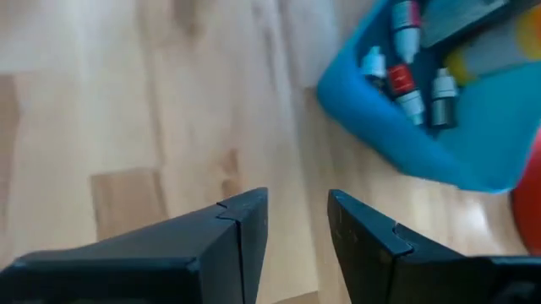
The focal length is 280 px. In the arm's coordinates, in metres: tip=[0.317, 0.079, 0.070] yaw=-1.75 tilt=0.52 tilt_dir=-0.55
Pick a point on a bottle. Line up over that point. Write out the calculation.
Bottle: pixel (505, 47)
Spot straight below the gripper: (266, 192)
Error right in the image: about 0.150 m
Error up in the image: about 0.095 m
Image right, in the arm's axes = (cos(yaw), sin(yaw)) = (cos(-1.75), sin(-1.75)) = (-0.178, -0.984)
Image up, in the arm's axes = (-sin(yaw), cos(yaw)) = (0.984, -0.178)
Move = error right * image right + error up * image up = 0.150 * (-0.178, -0.984) + 0.095 * (0.984, -0.178) = (0.067, -0.165) m
Goal = tip + move = (0.317, 0.079) + (0.067, -0.165) = (0.384, -0.086) m
Length of the move = sqrt(0.067^2 + (-0.165)^2) = 0.178 m
Lined up before the move (within 0.02 m)? 0.178 >= 0.02, so no
